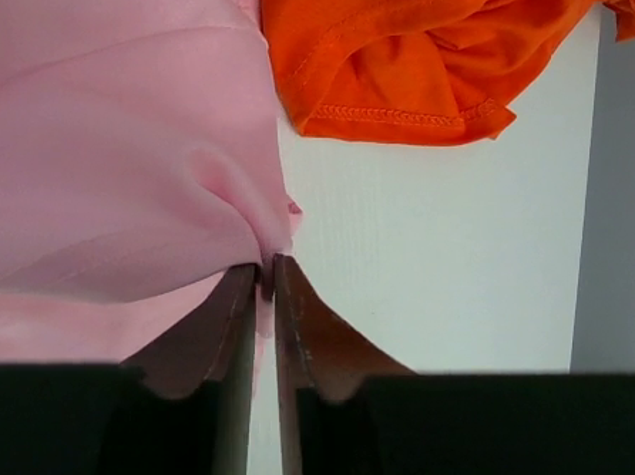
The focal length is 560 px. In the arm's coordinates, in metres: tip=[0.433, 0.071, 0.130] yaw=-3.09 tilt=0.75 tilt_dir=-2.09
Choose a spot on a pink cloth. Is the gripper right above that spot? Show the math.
Pink cloth: at (43, 108)
Where the gripper would land: (206, 224)
Error right in the picture ≈ -0.043 m
Error up in the picture ≈ 0.036 m
Picture right, in the arm's axes = (cos(yaw), sin(yaw)) = (cos(-3.09), sin(-3.09)) = (-0.999, -0.052)
Picture up, in the arm's axes = (-sin(yaw), cos(yaw)) = (0.052, -0.999)
Move = error right * picture right + error up * picture up = -0.043 * (-0.999, -0.052) + 0.036 * (0.052, -0.999) = (0.045, -0.034) m
Target = tip + move = (0.433, 0.071) + (0.045, -0.034) = (0.478, 0.037) m
Distance to move = sqrt(0.045^2 + (-0.034)^2) = 0.056 m
Lined up (within 0.02 m)? 0.056 >= 0.02, so no
